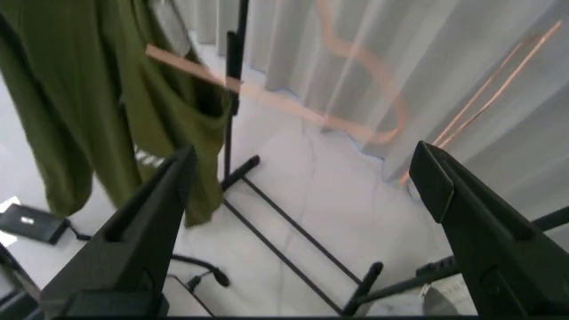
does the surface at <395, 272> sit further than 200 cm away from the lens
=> no
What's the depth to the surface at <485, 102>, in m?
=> 0.985
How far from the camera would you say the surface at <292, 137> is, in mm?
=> 1501
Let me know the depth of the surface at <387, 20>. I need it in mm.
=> 1040
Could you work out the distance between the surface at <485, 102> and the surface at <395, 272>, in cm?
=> 75.0
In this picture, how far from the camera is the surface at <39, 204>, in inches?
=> 42.6
